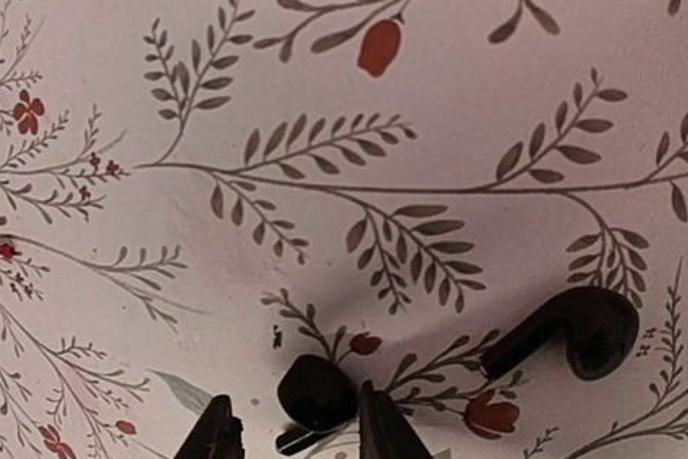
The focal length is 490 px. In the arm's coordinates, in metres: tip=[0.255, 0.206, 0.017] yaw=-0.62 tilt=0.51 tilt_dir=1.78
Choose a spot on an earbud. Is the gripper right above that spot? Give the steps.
Earbud: at (599, 323)
Going straight down, the gripper lands at: (309, 399)
Offset right in the picture ≈ 0.057 m
Offset up in the picture ≈ 0.026 m
Picture right, in the arm's axes = (cos(yaw), sin(yaw)) = (cos(-0.62), sin(-0.62)) = (0.814, -0.581)
Picture up, in the arm's axes = (-sin(yaw), cos(yaw)) = (0.581, 0.814)
Move = offset right * picture right + offset up * picture up = 0.057 * (0.814, -0.581) + 0.026 * (0.581, 0.814) = (0.062, -0.012) m
New position = tip + move = (0.255, 0.206) + (0.062, -0.012) = (0.317, 0.194) m
Length of the move = sqrt(0.062^2 + (-0.012)^2) = 0.063 m
Lined up (within 0.02 m)? 0.063 >= 0.02, so no
